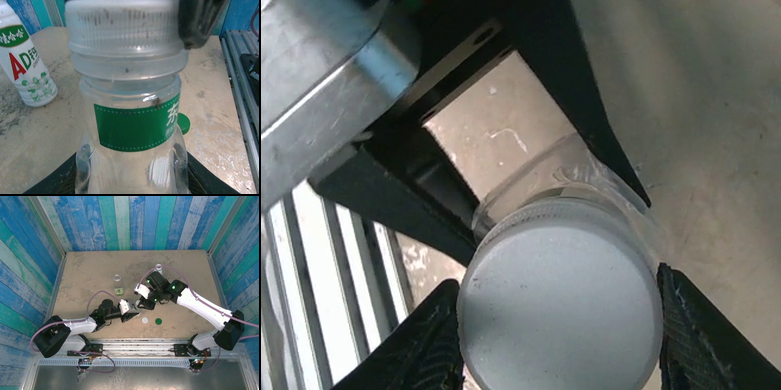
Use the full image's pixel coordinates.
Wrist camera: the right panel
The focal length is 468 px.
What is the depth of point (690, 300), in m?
0.075
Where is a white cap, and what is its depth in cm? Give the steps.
Pixel: (557, 315)
Opposite edges: (459, 312), (661, 312)
Size in the image = 661 - 459 = 202 px
Real size ~ 3.5 cm
Depth = focal length * real size / size in the image = 468 * 3.5 / 202 = 8.1 cm
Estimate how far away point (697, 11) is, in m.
0.295
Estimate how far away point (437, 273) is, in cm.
29.4
